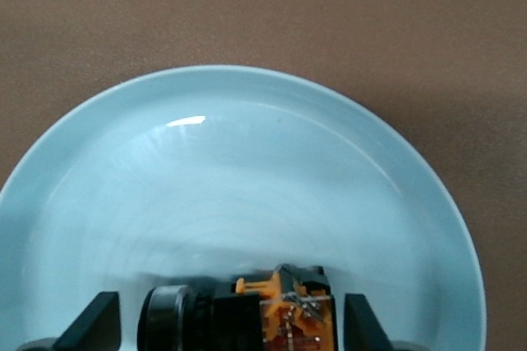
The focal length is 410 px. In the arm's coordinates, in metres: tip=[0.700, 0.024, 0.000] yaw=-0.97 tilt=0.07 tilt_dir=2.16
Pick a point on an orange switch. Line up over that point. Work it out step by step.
Orange switch: at (254, 341)
Going straight down, the gripper lands at: (231, 318)
Gap right in the picture ≈ 0.011 m
Gap up in the picture ≈ 0.004 m
Picture right, in the arm's axes = (cos(yaw), sin(yaw)) = (cos(-0.97), sin(-0.97)) = (0.565, -0.825)
Picture up, in the arm's axes = (-sin(yaw), cos(yaw)) = (0.825, 0.565)
Move = gap right × picture right + gap up × picture up = 0.011 × (0.565, -0.825) + 0.004 × (0.825, 0.565) = (0.010, -0.007) m
Goal = tip + move = (0.700, 0.024) + (0.010, -0.007) = (0.710, 0.017) m
Length of the move = √(0.010² + (-0.007)²) = 0.012 m
Lined up before moving (within 0.02 m)? 0.012 < 0.02, so yes
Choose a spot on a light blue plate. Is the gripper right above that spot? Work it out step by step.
Light blue plate: at (234, 180)
Going straight down, the gripper lands at: (231, 318)
Gap right in the picture ≈ 0.003 m
Gap up in the picture ≈ 0.056 m
Picture right, in the arm's axes = (cos(yaw), sin(yaw)) = (cos(-0.97), sin(-0.97)) = (0.565, -0.825)
Picture up, in the arm's axes = (-sin(yaw), cos(yaw)) = (0.825, 0.565)
Move = gap right × picture right + gap up × picture up = 0.003 × (0.565, -0.825) + 0.056 × (0.825, 0.565) = (0.048, 0.029) m
Goal = tip + move = (0.700, 0.024) + (0.048, 0.029) = (0.748, 0.053) m
Length of the move = √(0.048² + 0.029²) = 0.056 m
Lined up (within 0.02 m)? 0.056 ≥ 0.02, so no
